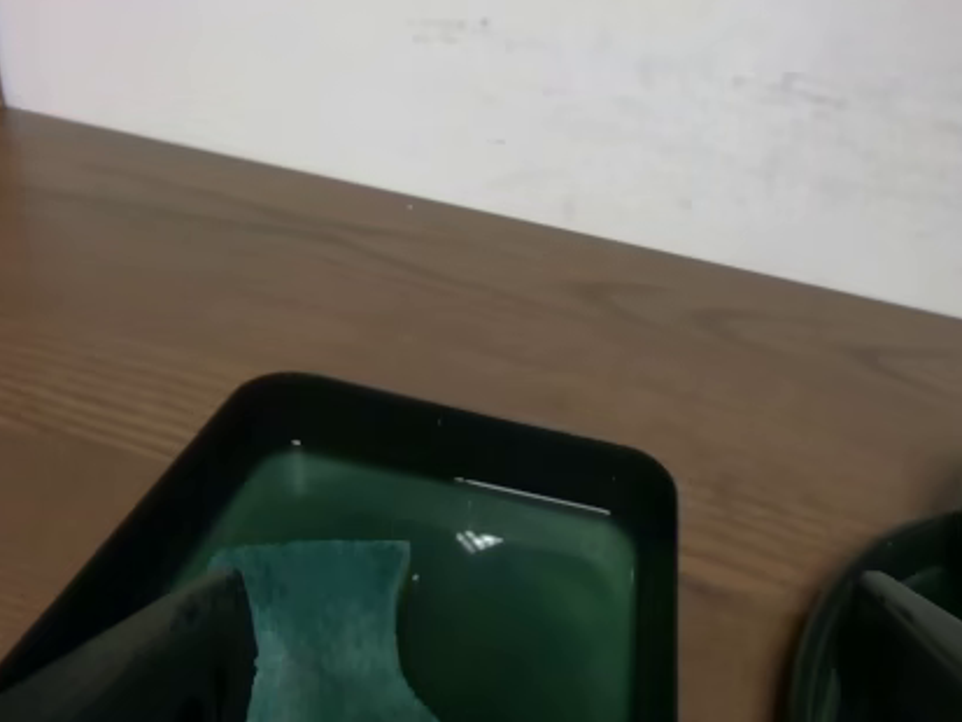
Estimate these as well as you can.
the sponge seen at (x=334, y=646) approach depth from the fingertips (inches): 5
Image-frame vertical shift to point the fingers at the sponge seen at (x=334, y=646): down
the sponge seen at (x=334, y=646) horizontal offset from tool tip (inches): left 3
